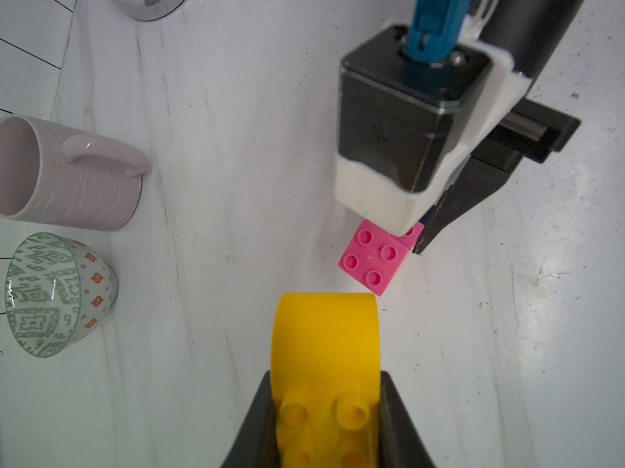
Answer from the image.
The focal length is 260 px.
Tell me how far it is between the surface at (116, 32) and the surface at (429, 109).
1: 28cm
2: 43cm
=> 2
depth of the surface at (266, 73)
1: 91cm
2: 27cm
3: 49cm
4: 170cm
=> 2
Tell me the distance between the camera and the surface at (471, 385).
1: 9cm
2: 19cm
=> 2
